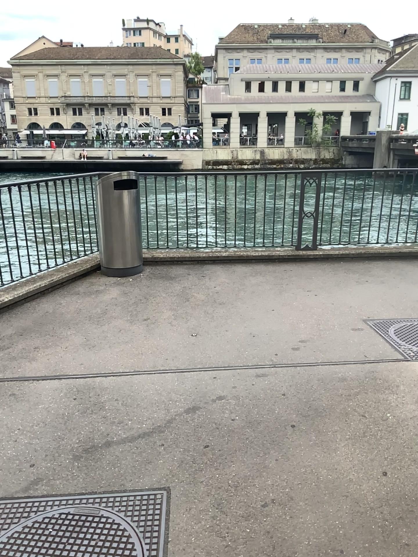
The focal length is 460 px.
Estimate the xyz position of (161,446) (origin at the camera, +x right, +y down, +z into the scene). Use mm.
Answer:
(-244, 902, 2396)

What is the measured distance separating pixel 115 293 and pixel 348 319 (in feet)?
7.49

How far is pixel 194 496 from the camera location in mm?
2062

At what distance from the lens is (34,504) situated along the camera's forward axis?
206 centimetres

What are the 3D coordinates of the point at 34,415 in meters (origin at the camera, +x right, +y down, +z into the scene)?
(-1.00, 0.83, 2.67)

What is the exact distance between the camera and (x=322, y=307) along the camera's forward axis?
13.9 ft

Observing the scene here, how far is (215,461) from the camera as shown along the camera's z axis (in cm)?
226

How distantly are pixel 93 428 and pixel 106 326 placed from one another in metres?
1.43

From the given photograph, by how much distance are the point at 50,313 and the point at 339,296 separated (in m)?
2.73

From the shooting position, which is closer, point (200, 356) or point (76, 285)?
point (200, 356)

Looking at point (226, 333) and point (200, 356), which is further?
point (226, 333)

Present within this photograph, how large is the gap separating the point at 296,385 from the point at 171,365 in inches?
34.1

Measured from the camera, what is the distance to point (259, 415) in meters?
2.61

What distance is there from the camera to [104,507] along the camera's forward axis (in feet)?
6.67

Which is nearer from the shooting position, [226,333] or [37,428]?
[37,428]

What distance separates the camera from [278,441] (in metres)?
2.38

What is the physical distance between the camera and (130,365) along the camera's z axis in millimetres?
3229

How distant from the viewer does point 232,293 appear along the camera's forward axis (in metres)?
4.65

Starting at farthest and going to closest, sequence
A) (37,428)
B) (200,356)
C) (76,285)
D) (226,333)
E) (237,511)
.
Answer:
(76,285), (226,333), (200,356), (37,428), (237,511)

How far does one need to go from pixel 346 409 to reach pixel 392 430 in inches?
10.9

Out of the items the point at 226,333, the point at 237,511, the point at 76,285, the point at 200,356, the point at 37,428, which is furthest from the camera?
the point at 76,285

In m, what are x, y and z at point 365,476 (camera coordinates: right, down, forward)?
(0.73, 0.94, 2.13)

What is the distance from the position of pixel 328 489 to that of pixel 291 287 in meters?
2.87
